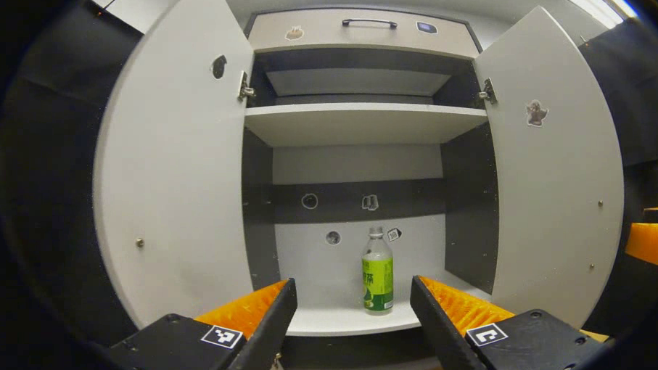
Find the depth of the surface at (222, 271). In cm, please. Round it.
26 cm

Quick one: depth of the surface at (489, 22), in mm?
1244 mm

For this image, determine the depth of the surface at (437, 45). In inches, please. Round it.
14 in

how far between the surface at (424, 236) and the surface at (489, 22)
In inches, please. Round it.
91 in

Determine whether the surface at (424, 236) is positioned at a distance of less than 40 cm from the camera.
No

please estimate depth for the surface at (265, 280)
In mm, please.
451 mm

